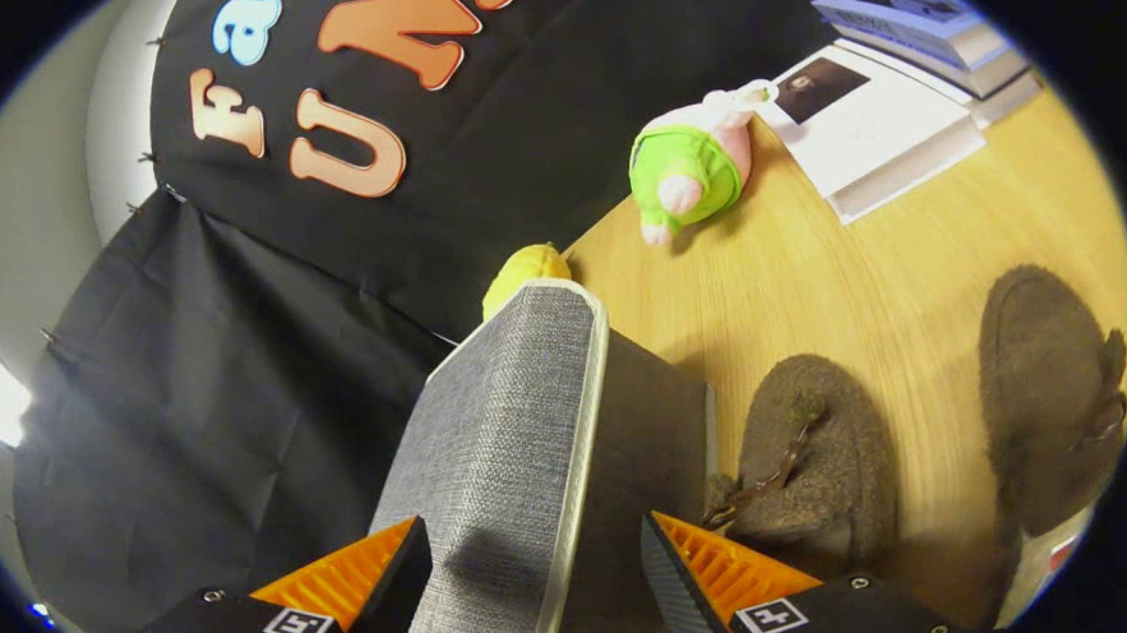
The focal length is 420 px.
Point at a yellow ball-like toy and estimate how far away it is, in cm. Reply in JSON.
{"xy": [537, 260], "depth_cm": 56.9}
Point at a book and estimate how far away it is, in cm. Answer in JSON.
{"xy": [837, 105], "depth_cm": 23.0}
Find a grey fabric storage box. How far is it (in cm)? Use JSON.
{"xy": [559, 439], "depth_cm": 16.9}
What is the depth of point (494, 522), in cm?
14.9
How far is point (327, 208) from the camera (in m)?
0.876
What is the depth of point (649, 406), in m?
0.227
